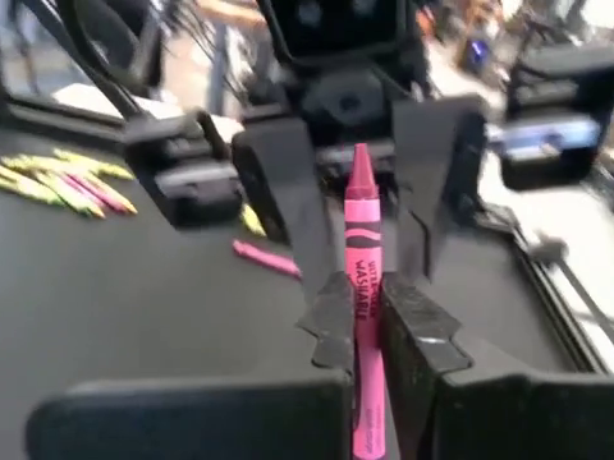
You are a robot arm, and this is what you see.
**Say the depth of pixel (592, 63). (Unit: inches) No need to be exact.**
Around 5 inches

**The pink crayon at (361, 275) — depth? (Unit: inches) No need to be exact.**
Around 4 inches

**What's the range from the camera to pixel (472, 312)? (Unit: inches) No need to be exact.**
Around 17 inches

